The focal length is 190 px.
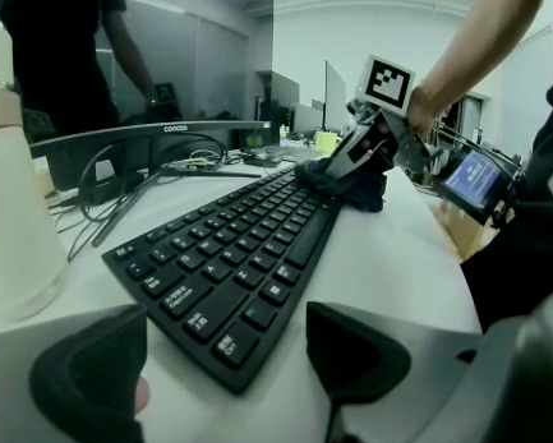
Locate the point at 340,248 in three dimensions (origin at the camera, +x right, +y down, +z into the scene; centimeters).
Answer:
(7.0, 2.9, 21.2)

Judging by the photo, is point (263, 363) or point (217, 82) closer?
point (263, 363)

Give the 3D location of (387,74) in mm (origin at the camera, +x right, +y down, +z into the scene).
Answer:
(151, -180, 201)

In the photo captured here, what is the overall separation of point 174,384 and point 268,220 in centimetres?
15.3

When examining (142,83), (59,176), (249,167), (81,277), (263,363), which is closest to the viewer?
(263,363)

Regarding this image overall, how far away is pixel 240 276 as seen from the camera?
4.77 inches

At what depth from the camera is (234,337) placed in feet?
0.285

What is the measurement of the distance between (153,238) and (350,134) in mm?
319

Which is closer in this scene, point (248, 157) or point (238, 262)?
point (238, 262)

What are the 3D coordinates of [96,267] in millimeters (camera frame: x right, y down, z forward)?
(-161, 46, 125)

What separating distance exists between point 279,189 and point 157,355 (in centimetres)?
23.4

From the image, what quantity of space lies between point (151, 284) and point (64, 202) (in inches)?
11.11

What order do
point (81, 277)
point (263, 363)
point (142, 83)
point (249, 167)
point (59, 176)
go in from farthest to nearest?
1. point (249, 167)
2. point (59, 176)
3. point (142, 83)
4. point (81, 277)
5. point (263, 363)

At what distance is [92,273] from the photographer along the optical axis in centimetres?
11.8

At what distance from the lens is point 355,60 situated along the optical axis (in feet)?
7.897

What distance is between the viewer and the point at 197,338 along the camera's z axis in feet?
0.264

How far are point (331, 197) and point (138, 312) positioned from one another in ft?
0.913

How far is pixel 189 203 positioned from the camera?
26.3cm

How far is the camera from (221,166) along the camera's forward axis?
0.480m

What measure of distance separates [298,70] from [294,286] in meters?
3.641

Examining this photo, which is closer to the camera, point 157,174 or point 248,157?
point 157,174

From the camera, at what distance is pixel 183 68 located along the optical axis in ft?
0.740

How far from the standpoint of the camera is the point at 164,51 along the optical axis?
0.186 m
